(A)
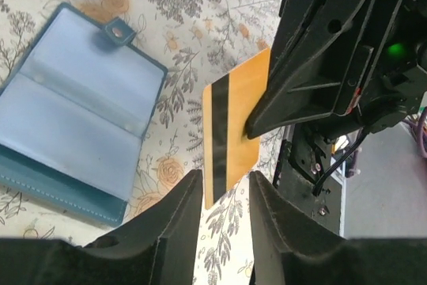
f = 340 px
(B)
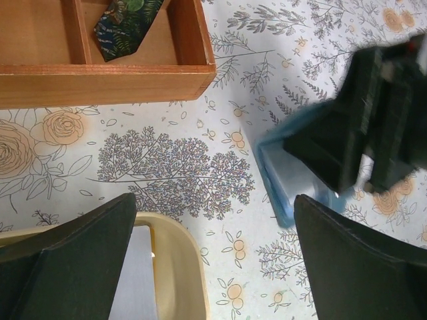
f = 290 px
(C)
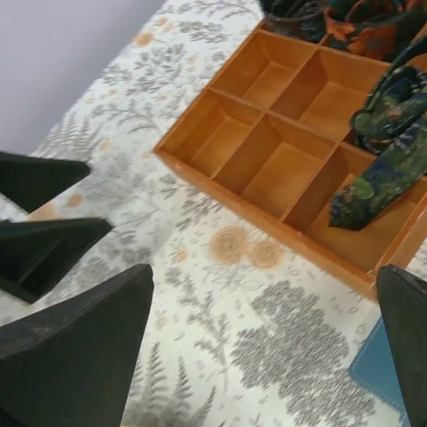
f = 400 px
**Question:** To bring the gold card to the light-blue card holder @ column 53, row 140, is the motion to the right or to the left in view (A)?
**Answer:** left

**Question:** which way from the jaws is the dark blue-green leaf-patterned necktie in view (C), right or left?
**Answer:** right

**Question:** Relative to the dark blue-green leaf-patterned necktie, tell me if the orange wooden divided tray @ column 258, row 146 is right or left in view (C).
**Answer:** left

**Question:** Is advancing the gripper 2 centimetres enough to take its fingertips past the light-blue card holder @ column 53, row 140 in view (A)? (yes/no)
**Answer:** no

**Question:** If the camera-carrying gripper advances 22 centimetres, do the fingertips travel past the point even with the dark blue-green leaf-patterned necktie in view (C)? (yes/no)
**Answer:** yes

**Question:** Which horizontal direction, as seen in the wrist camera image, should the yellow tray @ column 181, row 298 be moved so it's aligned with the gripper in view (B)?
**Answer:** right

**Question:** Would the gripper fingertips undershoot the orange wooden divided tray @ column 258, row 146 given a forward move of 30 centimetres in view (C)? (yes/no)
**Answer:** no

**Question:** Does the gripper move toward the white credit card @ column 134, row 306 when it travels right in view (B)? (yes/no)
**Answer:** no

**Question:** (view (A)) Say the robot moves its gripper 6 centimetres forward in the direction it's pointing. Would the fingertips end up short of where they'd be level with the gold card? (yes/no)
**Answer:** no

